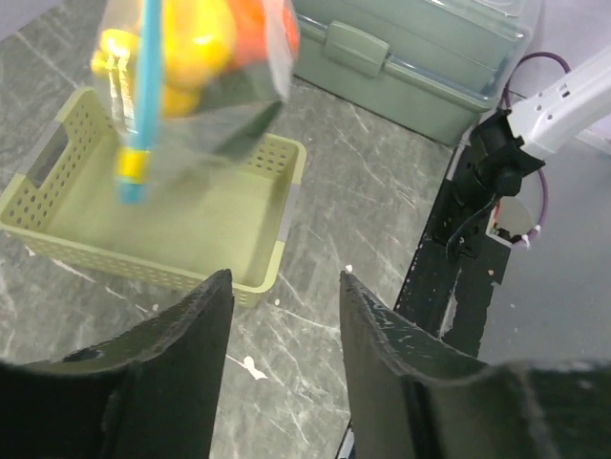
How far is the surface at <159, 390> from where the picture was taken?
74 millimetres.
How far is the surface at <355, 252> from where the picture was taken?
557 millimetres.
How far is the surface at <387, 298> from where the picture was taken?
532 millimetres.
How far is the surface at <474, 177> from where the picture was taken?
562 millimetres.
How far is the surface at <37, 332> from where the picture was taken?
441 millimetres.
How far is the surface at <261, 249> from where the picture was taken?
535 millimetres.
